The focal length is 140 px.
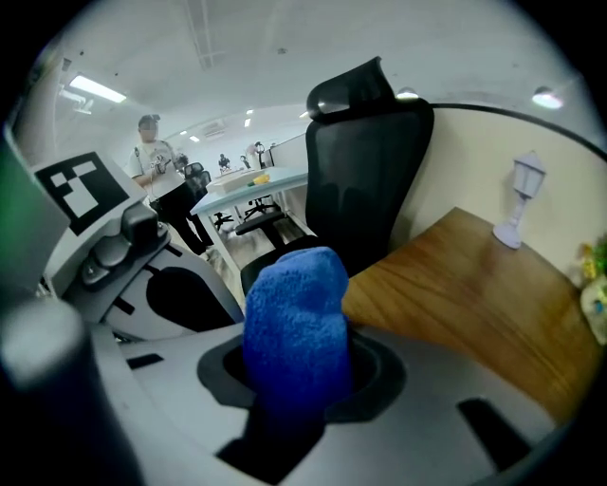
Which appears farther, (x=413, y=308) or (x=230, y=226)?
(x=230, y=226)

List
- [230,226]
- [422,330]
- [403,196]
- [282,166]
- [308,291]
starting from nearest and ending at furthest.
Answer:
[308,291] < [422,330] < [403,196] < [282,166] < [230,226]

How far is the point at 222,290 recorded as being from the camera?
114mm

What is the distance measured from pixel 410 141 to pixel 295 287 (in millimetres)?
425

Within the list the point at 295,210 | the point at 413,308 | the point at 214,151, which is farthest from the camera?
the point at 214,151

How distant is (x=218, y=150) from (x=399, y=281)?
5.825 meters

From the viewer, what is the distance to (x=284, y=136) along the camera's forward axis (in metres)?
4.216

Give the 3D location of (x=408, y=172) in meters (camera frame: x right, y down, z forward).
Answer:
(0.264, -0.184, 0.295)

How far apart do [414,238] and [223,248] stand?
927mm

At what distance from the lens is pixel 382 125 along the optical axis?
0.305 meters

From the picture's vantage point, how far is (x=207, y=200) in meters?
0.765

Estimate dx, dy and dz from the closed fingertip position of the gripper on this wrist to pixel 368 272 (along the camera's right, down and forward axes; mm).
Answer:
(92, -15, 73)

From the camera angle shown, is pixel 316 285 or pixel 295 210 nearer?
pixel 316 285

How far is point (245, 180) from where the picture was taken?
2.758 feet

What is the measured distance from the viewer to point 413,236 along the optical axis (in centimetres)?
43.7

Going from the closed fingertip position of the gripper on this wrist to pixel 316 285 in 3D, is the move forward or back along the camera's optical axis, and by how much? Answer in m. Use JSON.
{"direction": "back", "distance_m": 0.027}

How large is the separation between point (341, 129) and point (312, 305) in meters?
0.587

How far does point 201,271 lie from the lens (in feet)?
0.368

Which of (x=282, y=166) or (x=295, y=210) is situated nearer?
(x=282, y=166)

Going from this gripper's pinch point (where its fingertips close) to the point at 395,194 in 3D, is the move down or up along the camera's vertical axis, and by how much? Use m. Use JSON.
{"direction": "up", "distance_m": 0.191}

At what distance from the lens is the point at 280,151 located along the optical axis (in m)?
1.476

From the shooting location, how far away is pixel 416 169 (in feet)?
0.918

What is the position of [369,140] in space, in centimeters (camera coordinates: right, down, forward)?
(19.7, -31.5, 35.9)

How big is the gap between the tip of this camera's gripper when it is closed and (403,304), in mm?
120

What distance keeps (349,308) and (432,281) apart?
115 millimetres

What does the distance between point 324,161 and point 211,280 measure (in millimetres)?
598

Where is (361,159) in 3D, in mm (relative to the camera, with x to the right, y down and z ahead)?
(184, -271, 403)
